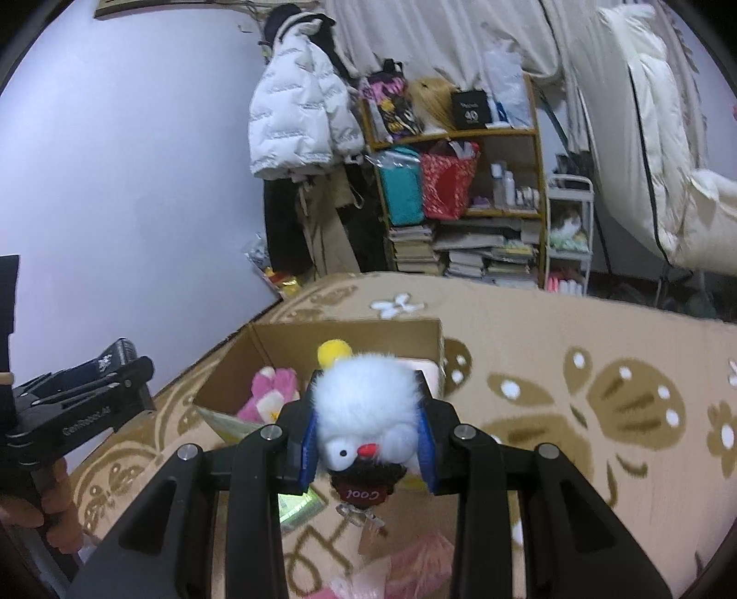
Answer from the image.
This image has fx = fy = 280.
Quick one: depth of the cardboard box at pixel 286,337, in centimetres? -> 34.9 cm
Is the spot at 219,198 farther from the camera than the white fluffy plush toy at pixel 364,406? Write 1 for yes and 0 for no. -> 1
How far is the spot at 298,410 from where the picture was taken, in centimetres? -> 8.9 cm
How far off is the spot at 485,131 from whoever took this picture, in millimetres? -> 833 mm
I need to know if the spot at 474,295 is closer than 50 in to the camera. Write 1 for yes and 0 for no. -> 1
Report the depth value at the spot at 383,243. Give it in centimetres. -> 129.5 cm
